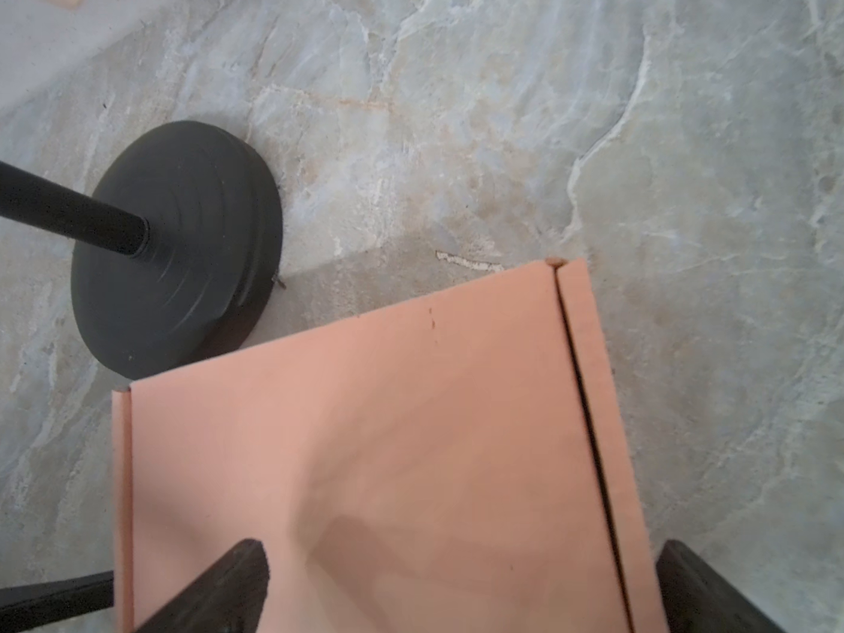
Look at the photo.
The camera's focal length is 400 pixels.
How far left or right, up or down, and forward or back must the fingertips move to reach the box @ (406, 442)? Answer in meters. Round it.

left 0.01; up 0.02; forward 0.02

What left/right and up/down correction puts the round-based stand @ (166, 307) dead ahead of the jaws? Answer in meters. Round it.

left 0.12; up 0.02

Along the viewing direction, how far away is the round-based stand @ (166, 307)? Answer in meters. Round it. Digits only.

0.17

